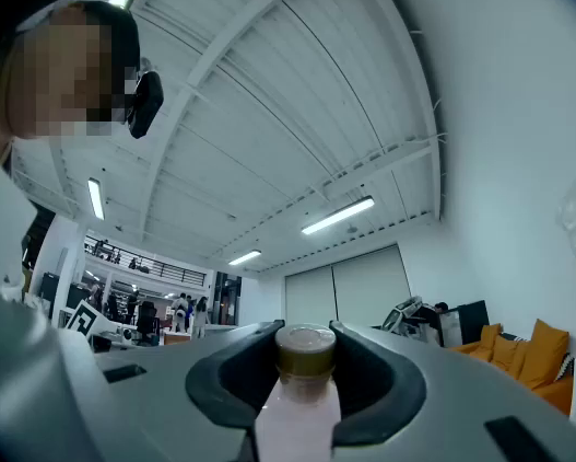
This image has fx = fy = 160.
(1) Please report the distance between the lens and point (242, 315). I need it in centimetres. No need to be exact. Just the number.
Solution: 614
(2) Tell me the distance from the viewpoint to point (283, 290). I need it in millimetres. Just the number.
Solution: 5206
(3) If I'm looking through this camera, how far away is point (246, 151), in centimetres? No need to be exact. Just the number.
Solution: 195
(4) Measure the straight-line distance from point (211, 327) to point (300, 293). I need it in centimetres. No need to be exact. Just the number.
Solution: 331
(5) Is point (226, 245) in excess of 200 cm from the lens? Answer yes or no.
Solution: Yes
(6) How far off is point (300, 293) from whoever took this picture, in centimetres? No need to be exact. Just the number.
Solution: 485
